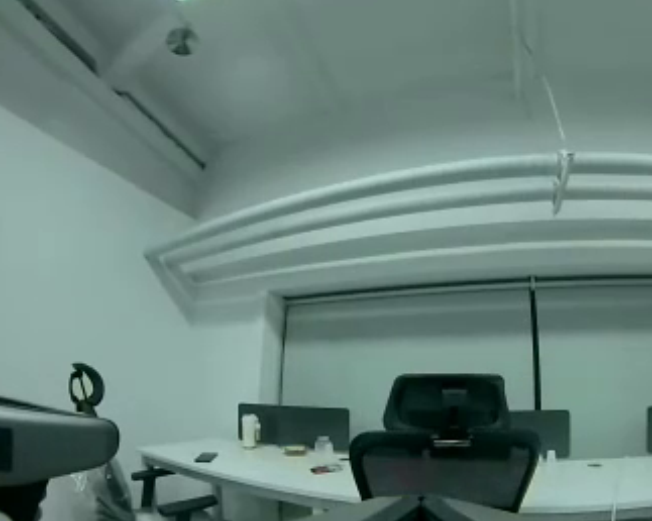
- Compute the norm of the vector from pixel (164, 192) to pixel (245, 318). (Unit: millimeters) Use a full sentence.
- The distance separating pixel (164, 192) and pixel (245, 318) is roughly 1283 mm.
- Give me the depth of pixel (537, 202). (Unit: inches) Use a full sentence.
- From the viewpoint of this photo, pixel (537, 202) is 53.9 in away.
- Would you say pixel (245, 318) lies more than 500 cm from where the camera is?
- nope
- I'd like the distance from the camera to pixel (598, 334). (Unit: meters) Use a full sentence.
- The distance from the camera to pixel (598, 334) is 1.192 m.
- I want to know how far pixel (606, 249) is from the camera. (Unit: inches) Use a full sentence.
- In camera coordinates, pixel (606, 249) has a depth of 48.4 in.
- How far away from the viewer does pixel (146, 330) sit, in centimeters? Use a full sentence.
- Along the camera's viewing axis, pixel (146, 330) is 220.2 cm out.
